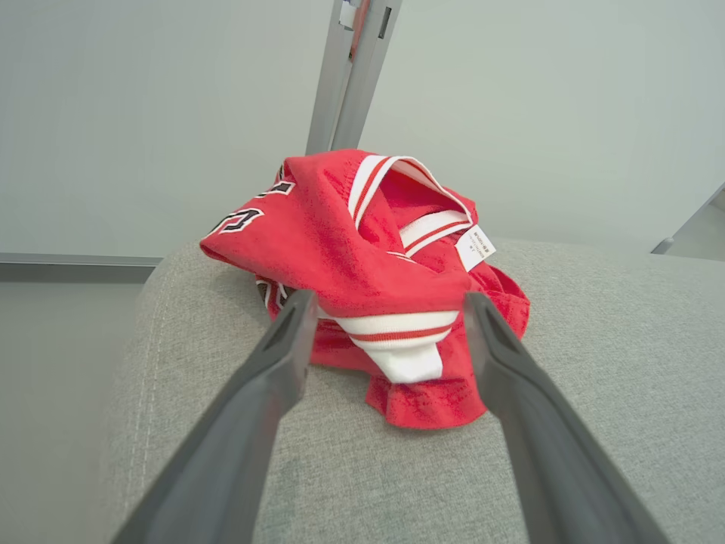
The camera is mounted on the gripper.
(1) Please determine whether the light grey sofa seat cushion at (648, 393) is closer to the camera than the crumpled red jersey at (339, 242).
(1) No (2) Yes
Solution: (1)
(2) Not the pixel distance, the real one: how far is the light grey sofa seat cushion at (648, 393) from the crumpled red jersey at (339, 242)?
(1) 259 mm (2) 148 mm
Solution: (1)
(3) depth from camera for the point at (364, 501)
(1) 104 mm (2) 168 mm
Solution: (2)
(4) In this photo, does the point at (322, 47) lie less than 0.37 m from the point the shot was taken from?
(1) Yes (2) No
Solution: (2)
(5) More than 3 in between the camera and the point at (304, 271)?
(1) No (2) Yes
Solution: (2)
